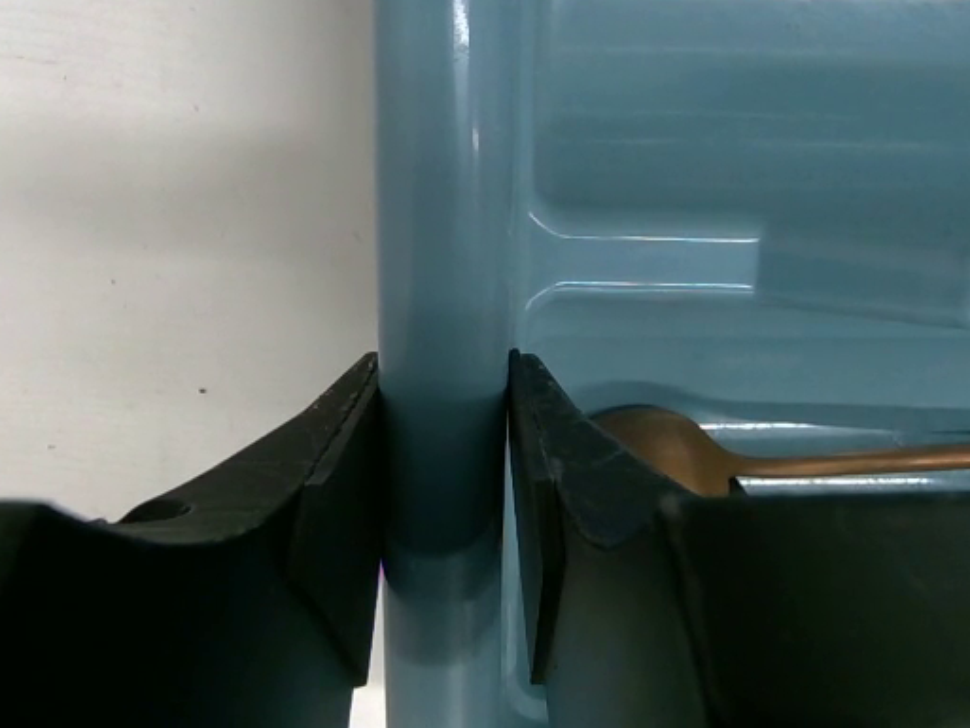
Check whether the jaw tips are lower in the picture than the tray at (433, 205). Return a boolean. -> true
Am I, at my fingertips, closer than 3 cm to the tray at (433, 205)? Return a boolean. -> false
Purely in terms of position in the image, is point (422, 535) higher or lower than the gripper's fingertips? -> lower
